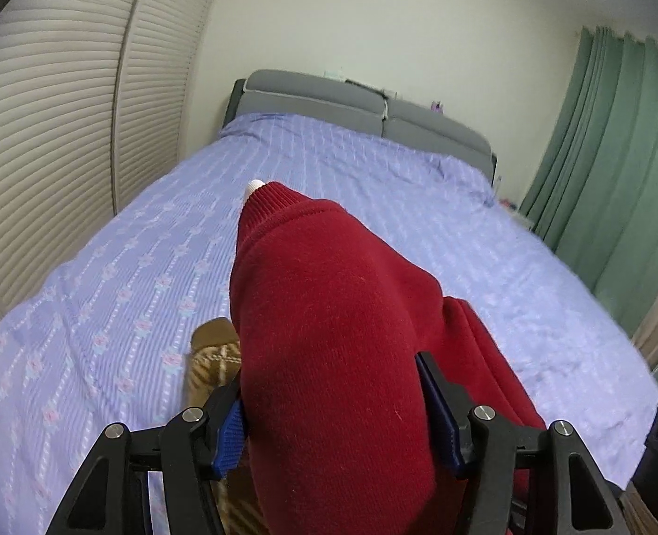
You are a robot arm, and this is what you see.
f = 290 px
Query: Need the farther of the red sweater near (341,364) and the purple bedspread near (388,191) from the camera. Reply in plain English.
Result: Between the red sweater near (341,364) and the purple bedspread near (388,191), the one lying at greater depth is the purple bedspread.
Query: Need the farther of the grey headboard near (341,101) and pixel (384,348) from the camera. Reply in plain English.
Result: Between the grey headboard near (341,101) and pixel (384,348), the one lying at greater depth is the grey headboard near (341,101).
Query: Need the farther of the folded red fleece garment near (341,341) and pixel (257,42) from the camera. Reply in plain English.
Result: Between the folded red fleece garment near (341,341) and pixel (257,42), the one lying at greater depth is pixel (257,42).
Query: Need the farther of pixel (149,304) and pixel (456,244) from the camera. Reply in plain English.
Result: Between pixel (149,304) and pixel (456,244), the one lying at greater depth is pixel (456,244).
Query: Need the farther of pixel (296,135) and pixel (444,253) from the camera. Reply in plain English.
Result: Between pixel (296,135) and pixel (444,253), the one lying at greater depth is pixel (296,135).
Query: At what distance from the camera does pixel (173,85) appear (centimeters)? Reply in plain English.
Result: The estimated depth of pixel (173,85) from the camera is 137.4 centimeters.
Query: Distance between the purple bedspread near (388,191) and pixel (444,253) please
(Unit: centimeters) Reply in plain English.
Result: The Euclidean distance from the purple bedspread near (388,191) to pixel (444,253) measures 39.0 centimeters.
